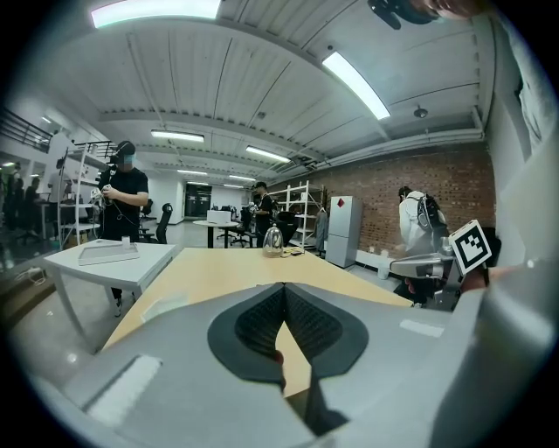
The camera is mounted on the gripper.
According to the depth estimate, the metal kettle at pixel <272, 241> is 0.91 meters from the camera.
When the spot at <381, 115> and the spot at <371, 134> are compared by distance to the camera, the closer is the spot at <381, 115>.
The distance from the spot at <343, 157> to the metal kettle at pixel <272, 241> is 2.83 meters.
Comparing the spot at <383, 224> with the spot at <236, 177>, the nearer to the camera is the spot at <383, 224>.
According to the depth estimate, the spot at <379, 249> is 2.38 meters from the camera.
